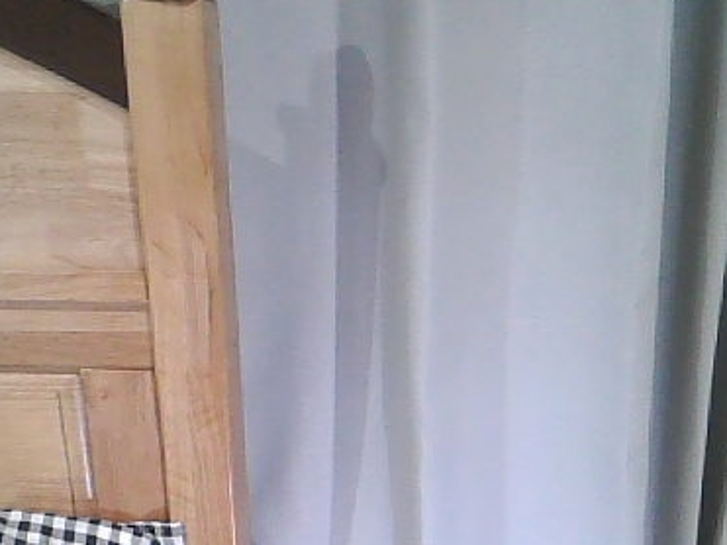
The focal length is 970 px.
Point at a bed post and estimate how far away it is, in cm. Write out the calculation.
Location: (187, 359)
Endpoints: (157, 417), (240, 412)
Size in the image = sqrt((240 - 157)**2 + (417 - 412)**2) = 83 px
Actual size ~ 7.0 cm
Depth = focal length * actual size / size in the image = 970 * 7.0 / 83 = 81.8 cm
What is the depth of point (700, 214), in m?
0.970
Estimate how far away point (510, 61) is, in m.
0.837
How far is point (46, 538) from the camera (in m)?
0.855
